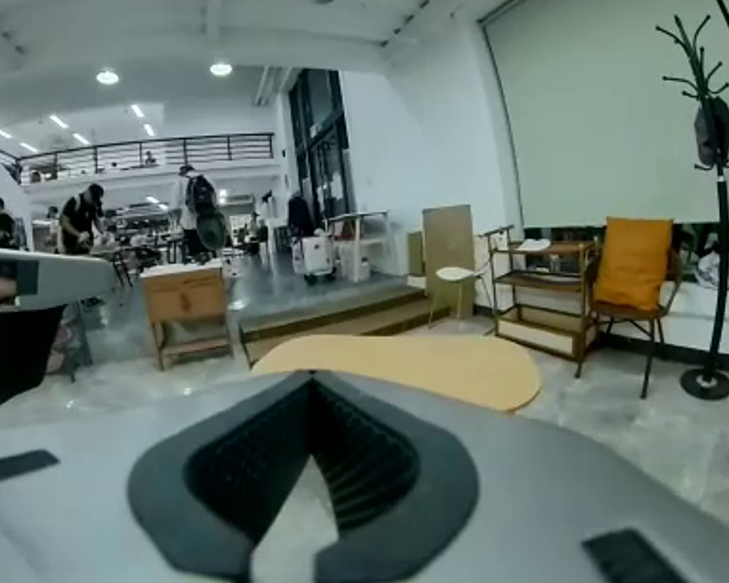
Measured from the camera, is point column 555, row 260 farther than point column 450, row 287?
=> nope
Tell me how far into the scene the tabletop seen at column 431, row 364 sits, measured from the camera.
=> Close to 1.05 metres.
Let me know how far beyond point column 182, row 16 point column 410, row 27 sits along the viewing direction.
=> Estimated 0.78 metres.
